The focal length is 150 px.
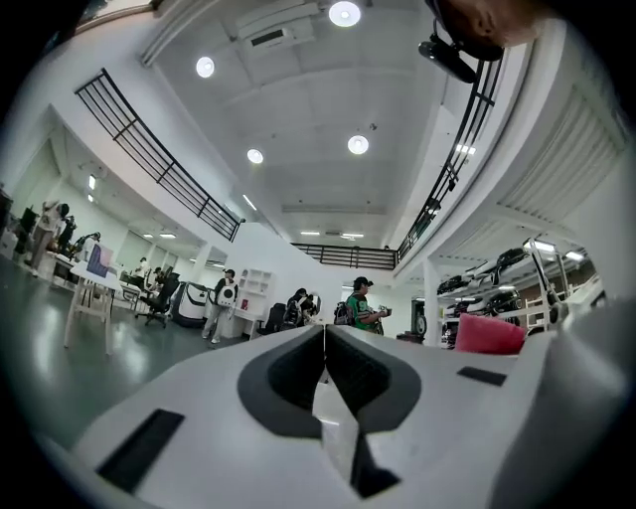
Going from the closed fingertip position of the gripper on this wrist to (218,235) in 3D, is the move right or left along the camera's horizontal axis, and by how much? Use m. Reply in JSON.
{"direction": "left", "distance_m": 3.240}

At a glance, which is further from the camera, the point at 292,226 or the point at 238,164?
the point at 292,226

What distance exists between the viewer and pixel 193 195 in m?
3.408

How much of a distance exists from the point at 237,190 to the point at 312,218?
380.7cm

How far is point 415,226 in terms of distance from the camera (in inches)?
152.24

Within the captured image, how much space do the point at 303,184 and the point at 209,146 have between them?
12.183 feet

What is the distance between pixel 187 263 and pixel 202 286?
4.820 metres

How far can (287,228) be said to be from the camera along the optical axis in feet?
28.131

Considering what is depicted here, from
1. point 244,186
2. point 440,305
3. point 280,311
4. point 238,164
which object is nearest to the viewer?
point 440,305

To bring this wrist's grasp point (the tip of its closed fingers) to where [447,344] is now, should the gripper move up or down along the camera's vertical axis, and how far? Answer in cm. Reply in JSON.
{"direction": "down", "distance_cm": 144.0}

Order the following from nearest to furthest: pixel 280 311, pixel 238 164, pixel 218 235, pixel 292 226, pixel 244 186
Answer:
pixel 280 311, pixel 218 235, pixel 238 164, pixel 244 186, pixel 292 226

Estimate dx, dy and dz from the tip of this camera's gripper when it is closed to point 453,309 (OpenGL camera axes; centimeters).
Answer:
(198.3, -81.0, -165.4)

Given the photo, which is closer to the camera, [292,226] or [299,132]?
[299,132]

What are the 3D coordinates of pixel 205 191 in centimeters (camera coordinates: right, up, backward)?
(-349.5, 184.1, -362.4)

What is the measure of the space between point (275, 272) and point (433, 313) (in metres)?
3.738

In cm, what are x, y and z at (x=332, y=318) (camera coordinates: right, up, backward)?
(24.4, -159.8, -345.9)

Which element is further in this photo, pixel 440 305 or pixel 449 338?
pixel 440 305

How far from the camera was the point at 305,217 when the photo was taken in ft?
24.979

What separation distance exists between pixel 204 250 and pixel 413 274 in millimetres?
6404

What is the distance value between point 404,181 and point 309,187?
365.5 cm

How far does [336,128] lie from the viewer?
11.833ft

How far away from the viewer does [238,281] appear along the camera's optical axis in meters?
3.959

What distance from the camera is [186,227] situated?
308.7 cm

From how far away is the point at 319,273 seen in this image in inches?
157.09

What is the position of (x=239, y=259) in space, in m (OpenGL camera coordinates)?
(-2.543, -0.219, -4.290)

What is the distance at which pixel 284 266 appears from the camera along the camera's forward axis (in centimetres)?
400.6

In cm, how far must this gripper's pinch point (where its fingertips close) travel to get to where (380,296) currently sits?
637.2
